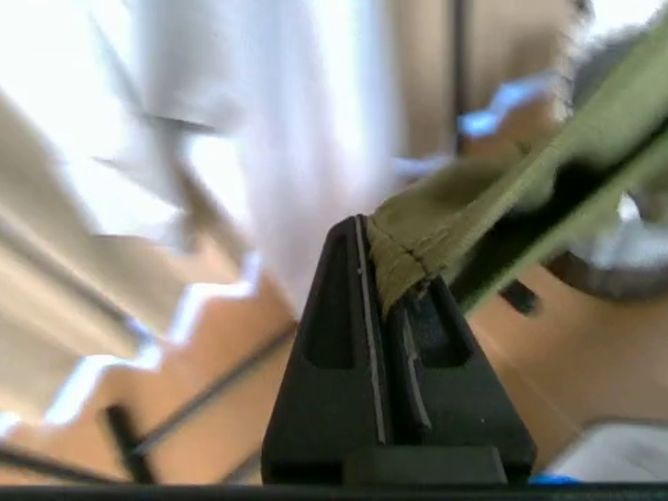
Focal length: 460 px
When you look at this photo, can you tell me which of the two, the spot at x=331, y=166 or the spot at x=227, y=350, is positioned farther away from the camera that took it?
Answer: The spot at x=227, y=350.
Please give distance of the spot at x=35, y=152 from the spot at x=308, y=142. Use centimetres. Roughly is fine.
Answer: 50 cm.
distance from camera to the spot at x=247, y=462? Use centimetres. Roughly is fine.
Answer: 81 cm.
